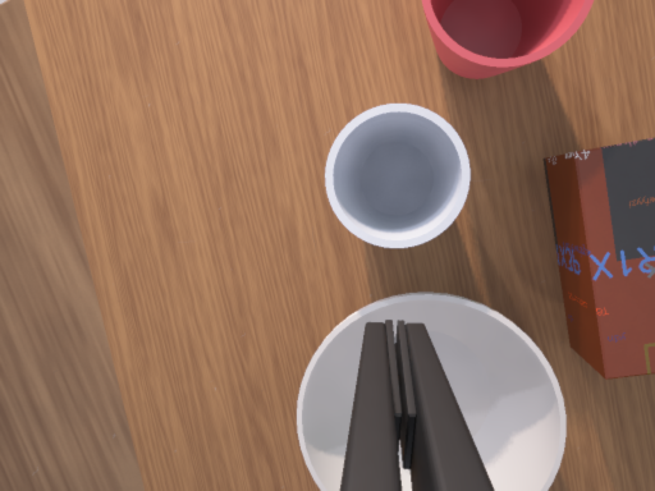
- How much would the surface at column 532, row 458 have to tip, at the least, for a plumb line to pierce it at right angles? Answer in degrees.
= 67
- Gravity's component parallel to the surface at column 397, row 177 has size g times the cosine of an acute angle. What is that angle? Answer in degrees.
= 90
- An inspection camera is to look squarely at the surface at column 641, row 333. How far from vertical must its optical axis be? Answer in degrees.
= 0
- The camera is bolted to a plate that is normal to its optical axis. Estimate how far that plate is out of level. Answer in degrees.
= 10
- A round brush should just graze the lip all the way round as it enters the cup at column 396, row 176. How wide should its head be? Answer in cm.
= 4.8
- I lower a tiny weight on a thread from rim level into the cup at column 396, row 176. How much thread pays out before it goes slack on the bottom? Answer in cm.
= 5.7
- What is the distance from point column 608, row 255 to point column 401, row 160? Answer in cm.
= 9.9
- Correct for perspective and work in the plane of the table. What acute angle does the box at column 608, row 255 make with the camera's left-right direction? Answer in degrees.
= 80
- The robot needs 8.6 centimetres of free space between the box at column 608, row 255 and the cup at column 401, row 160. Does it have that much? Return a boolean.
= False
